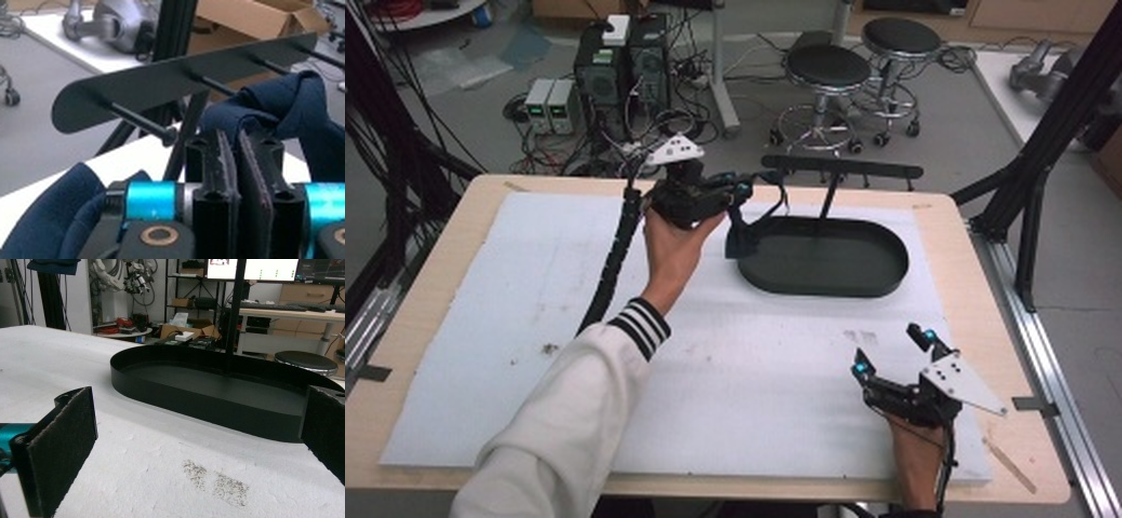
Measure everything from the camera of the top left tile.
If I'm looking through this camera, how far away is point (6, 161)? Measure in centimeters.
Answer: 148.3 centimeters or so.
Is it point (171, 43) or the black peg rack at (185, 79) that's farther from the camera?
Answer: The farther one is point (171, 43).
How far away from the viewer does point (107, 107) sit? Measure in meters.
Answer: The depth is 0.196 meters.
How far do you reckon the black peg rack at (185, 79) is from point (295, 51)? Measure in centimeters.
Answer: About 12.9 centimeters.
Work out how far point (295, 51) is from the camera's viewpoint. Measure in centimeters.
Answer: Roughly 32.4 centimeters from the viewpoint.
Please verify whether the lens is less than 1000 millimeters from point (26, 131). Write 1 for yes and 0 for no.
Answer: 0
